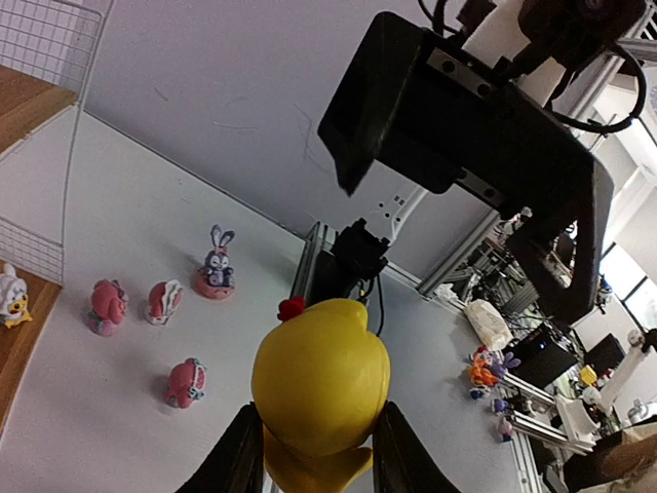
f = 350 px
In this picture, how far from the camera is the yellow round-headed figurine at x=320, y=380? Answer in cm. 7.5 cm, roughly.
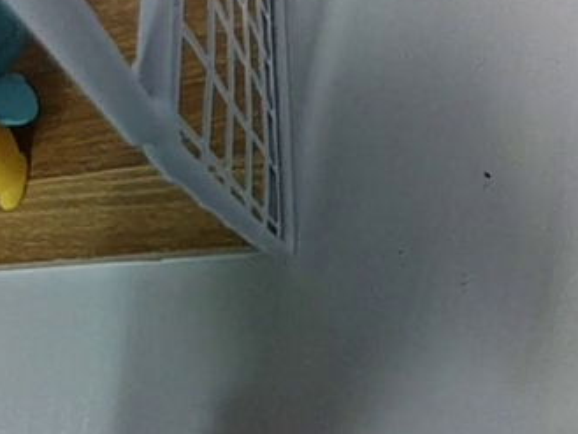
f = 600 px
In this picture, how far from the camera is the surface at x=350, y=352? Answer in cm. 12.9 cm, roughly.
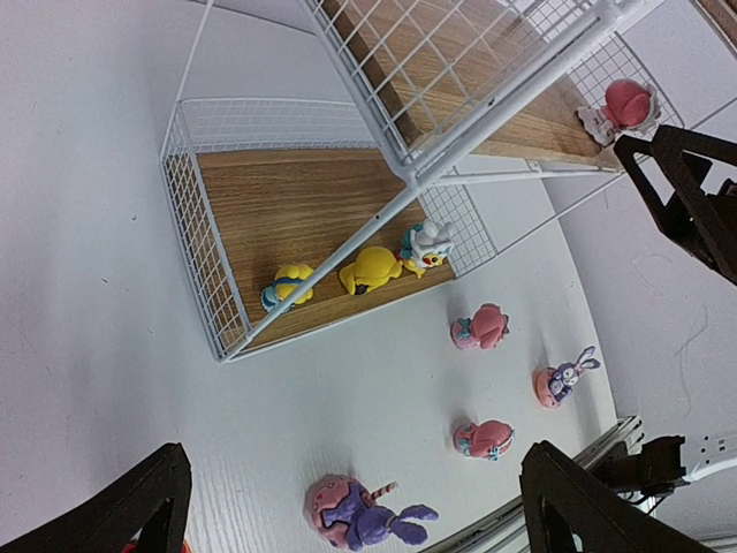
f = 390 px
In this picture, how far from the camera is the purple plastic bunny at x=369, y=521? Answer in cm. 25.4 cm, roughly.
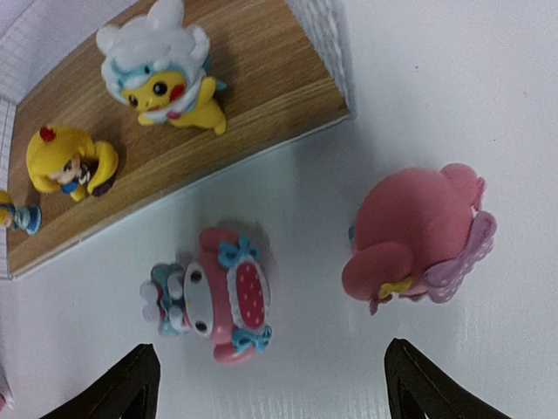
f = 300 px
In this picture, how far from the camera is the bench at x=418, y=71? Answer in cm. 13.7 cm, roughly.
